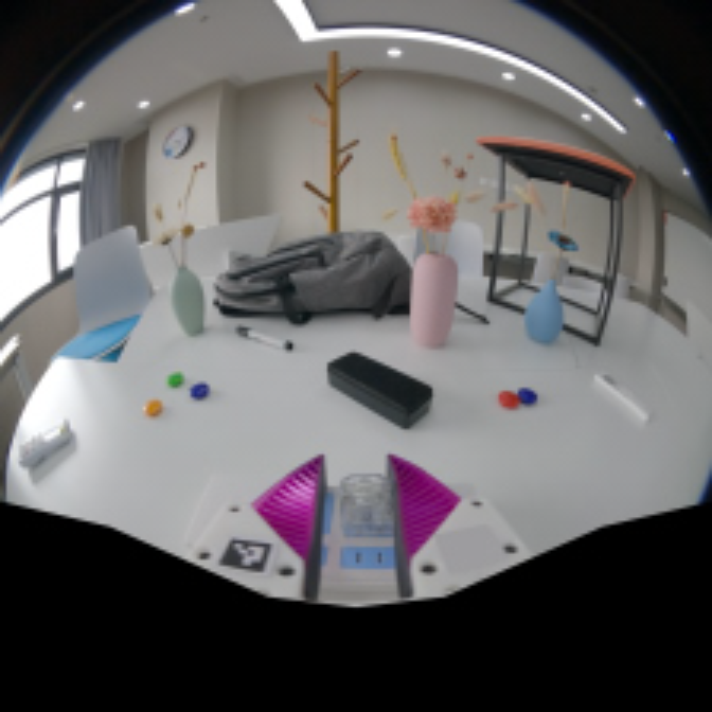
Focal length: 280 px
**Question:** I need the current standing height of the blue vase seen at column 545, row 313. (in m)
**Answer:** I'd say 0.113 m.

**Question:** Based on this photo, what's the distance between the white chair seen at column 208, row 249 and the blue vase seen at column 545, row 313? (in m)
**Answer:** Roughly 1.578 m.

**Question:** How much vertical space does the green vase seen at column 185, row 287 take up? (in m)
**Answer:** I'd say 0.136 m.

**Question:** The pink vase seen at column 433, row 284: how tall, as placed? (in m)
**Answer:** I'd say 0.149 m.

